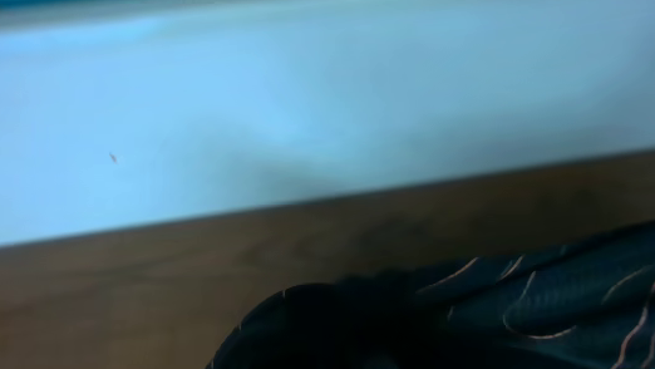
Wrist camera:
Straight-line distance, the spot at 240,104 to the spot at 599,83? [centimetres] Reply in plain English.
Roughly 57.9 centimetres.
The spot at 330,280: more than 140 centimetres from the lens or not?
No
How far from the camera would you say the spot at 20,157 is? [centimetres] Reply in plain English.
60.1 centimetres or so.
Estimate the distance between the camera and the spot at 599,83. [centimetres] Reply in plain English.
About 65.7 centimetres from the camera.
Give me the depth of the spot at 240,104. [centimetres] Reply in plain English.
Somewhere near 58.9 centimetres.
